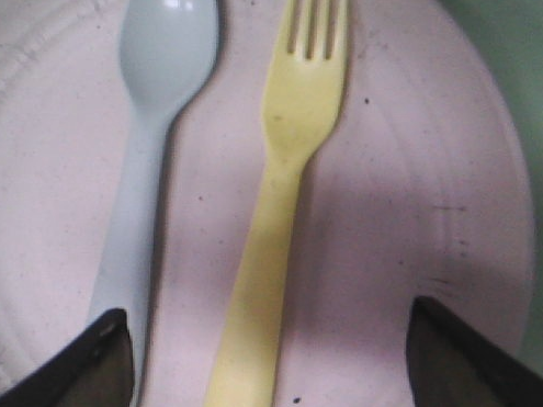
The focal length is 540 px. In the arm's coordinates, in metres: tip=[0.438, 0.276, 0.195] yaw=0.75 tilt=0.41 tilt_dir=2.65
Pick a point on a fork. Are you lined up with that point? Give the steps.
Fork: at (303, 97)
Going straight down, the gripper lands at: (305, 297)
Gap right in the picture ~ 0.001 m
Gap up in the picture ~ 0.064 m
Picture right, in the arm's axes = (cos(yaw), sin(yaw)) = (cos(0.75), sin(0.75)) = (0.732, 0.682)
Picture up, in the arm's axes = (-sin(yaw), cos(yaw)) = (-0.682, 0.732)
Move = gap right * picture right + gap up * picture up = 0.001 * (0.732, 0.682) + 0.064 * (-0.682, 0.732) = (-0.043, 0.048) m
Goal = tip + move = (0.438, 0.276) + (-0.043, 0.048) = (0.395, 0.324) m
Distance to move = sqrt((-0.043)**2 + 0.048**2) = 0.064 m
Lined up (within 0.02 m)? 0.064 >= 0.02, so no
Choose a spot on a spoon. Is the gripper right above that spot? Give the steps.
Spoon: at (168, 44)
Going straight down, the gripper lands at: (305, 297)
Gap right in the picture ~ -0.040 m
Gap up in the picture ~ 0.083 m
Picture right, in the arm's axes = (cos(yaw), sin(yaw)) = (cos(0.75), sin(0.75)) = (0.732, 0.682)
Picture up, in the arm's axes = (-sin(yaw), cos(yaw)) = (-0.682, 0.732)
Move = gap right * picture right + gap up * picture up = -0.040 * (0.732, 0.682) + 0.083 * (-0.682, 0.732) = (-0.086, 0.033) m
Goal = tip + move = (0.438, 0.276) + (-0.086, 0.033) = (0.352, 0.309) m
Distance to move = sqrt((-0.086)**2 + 0.033**2) = 0.092 m
Lined up (within 0.02 m)? 0.092 >= 0.02, so no
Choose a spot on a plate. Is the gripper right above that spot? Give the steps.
Plate: at (415, 204)
Going straight down, the gripper lands at: (305, 297)
Gap right in the picture ~ 0.036 m
Gap up in the picture ~ 0.030 m
Picture right, in the arm's axes = (cos(yaw), sin(yaw)) = (cos(0.75), sin(0.75)) = (0.732, 0.682)
Picture up, in the arm's axes = (-sin(yaw), cos(yaw)) = (-0.682, 0.732)
Move = gap right * picture right + gap up * picture up = 0.036 * (0.732, 0.682) + 0.030 * (-0.682, 0.732) = (0.006, 0.047) m
Goal = tip + move = (0.438, 0.276) + (0.006, 0.047) = (0.444, 0.323) m
Distance to move = sqrt(0.006**2 + 0.047**2) = 0.047 m
Lined up (within 0.02 m)? 0.047 >= 0.02, so no
